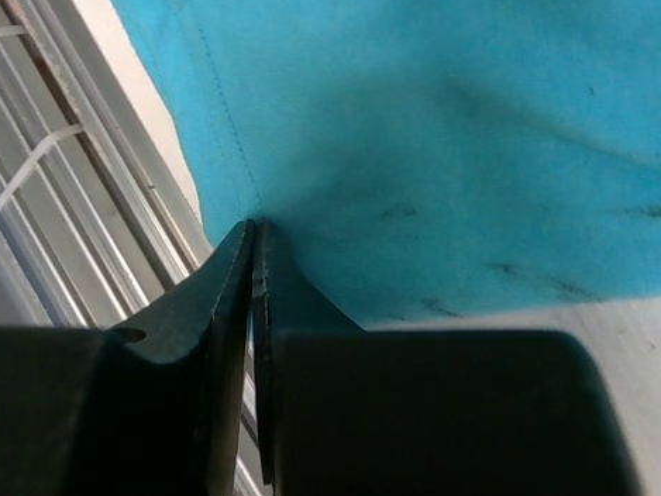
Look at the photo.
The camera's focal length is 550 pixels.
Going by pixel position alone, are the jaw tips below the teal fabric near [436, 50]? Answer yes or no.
Yes

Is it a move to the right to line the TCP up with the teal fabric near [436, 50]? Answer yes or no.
Yes

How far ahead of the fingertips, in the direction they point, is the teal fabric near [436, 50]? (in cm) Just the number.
1.4

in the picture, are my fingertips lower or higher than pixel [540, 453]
Higher

